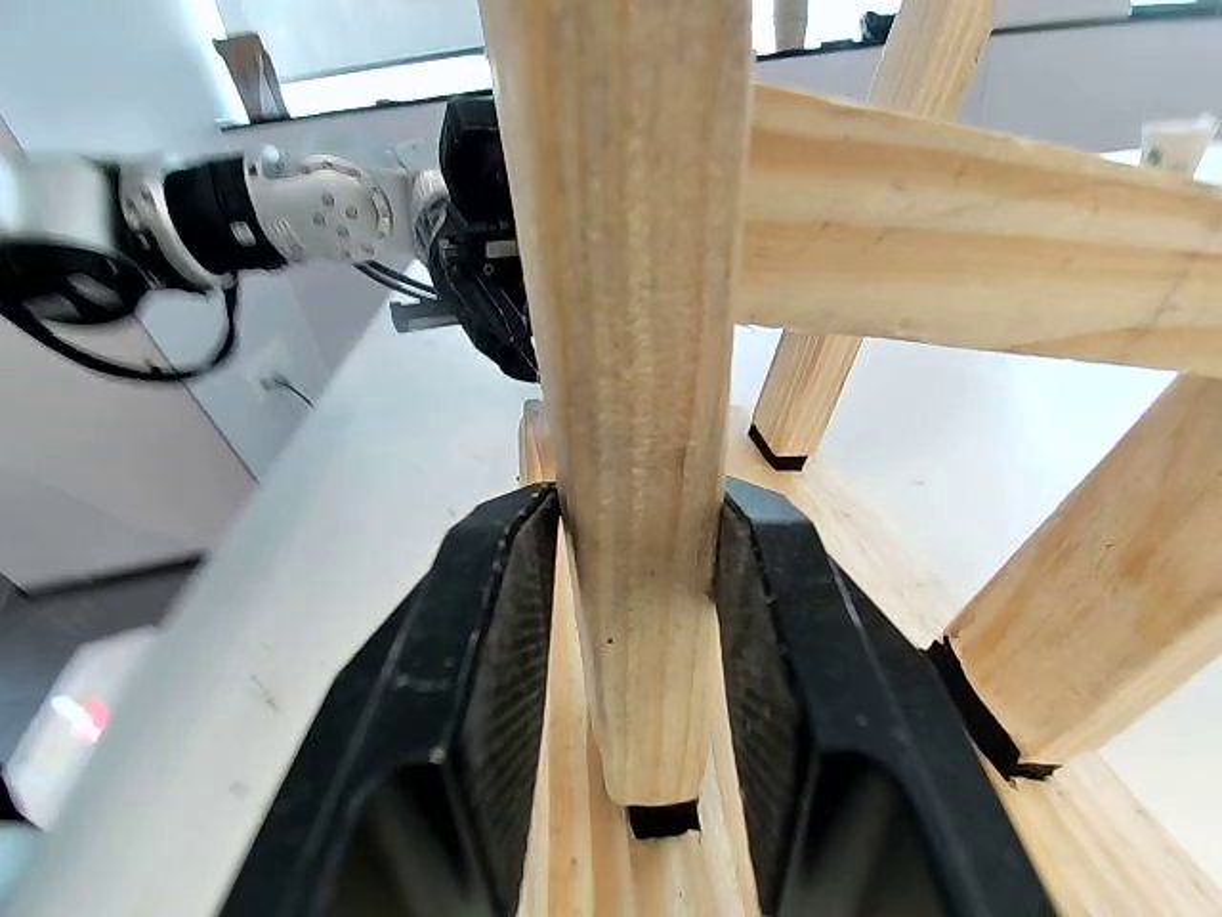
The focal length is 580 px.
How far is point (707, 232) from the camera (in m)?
0.069
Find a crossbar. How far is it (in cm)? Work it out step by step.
Position in the image: (955, 232)
Edge pixels: (974, 346), (1001, 136)
Size in the image = sqrt((1001 - 974)^2 + (346 - 136)^2) = 212 px
True size: about 3.2 cm
Distance from the camera = focal length * true size / size in the image = 580 * 3.2 / 212 = 8.8 cm
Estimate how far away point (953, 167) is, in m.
0.084
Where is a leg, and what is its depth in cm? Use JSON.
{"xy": [621, 287], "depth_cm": 7.1}
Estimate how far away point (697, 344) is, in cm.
7.5
